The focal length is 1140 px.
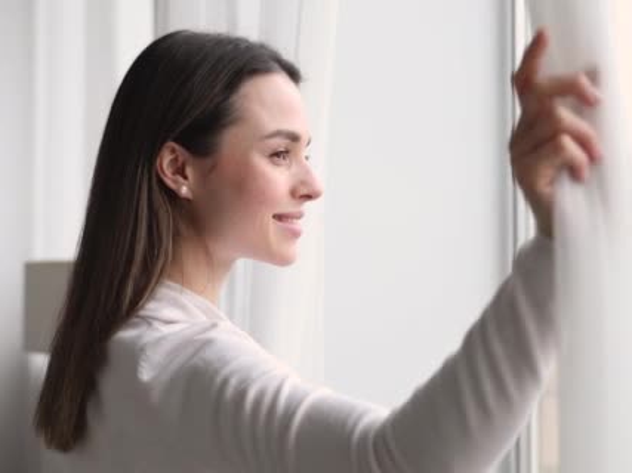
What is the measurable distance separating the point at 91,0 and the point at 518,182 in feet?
11.6

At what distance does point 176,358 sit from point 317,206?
1043 millimetres

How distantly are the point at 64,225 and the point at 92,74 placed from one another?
27.3 inches

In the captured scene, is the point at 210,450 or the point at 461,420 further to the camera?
the point at 210,450

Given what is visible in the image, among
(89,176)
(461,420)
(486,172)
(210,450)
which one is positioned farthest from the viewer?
(89,176)

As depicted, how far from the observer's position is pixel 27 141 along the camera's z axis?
5614 mm

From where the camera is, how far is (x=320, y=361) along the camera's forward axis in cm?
211

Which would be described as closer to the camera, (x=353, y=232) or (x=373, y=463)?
(x=373, y=463)

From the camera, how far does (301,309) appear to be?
2.03 m

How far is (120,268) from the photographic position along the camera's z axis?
1237mm

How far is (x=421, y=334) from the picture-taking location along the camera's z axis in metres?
2.67

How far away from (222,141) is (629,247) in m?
0.57

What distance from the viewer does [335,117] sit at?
2651mm

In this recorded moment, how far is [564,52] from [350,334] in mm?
1898

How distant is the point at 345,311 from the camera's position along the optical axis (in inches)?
106

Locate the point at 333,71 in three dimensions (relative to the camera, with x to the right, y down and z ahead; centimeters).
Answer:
(4, -38, 265)

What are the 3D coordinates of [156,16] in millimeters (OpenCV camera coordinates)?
(-366, -503, 2599)

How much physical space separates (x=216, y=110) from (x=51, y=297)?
2.31m

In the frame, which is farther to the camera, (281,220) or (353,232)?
(353,232)

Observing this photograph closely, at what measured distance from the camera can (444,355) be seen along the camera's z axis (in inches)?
106

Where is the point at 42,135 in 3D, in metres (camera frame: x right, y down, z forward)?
(-1.17, -0.43, 4.86)

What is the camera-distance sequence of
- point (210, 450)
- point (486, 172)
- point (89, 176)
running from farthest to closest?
point (89, 176) > point (486, 172) > point (210, 450)

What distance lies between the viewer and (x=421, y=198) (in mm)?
2648
